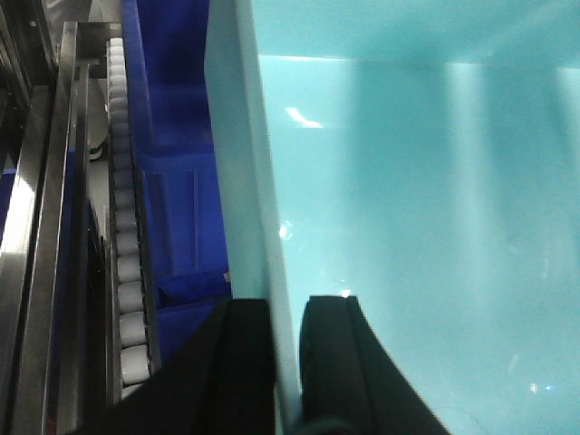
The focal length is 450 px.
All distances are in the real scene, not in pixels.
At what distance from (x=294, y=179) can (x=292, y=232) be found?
2.7 cm

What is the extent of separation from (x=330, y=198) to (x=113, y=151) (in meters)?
0.51

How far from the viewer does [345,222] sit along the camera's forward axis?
0.22 meters

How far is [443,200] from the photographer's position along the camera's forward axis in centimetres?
23.2

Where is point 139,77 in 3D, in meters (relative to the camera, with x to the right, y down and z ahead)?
(-0.139, -0.119, 0.448)

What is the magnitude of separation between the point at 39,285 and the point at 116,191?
189 mm

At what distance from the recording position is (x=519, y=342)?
226 mm

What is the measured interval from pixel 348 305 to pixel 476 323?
150 mm

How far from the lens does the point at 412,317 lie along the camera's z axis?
0.702ft

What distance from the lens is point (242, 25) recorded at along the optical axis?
0.12 m

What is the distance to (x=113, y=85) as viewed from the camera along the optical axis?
762 millimetres

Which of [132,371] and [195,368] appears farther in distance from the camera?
[132,371]

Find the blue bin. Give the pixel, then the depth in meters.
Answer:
[418,227], 0.224 meters

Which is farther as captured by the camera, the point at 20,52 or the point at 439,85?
the point at 20,52

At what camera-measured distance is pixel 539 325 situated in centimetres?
23.3

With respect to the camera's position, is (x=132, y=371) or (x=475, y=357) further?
(x=132, y=371)

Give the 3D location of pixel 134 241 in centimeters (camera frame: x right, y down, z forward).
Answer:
(-16.1, 4.9, 50.4)

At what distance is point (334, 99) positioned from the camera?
0.774ft
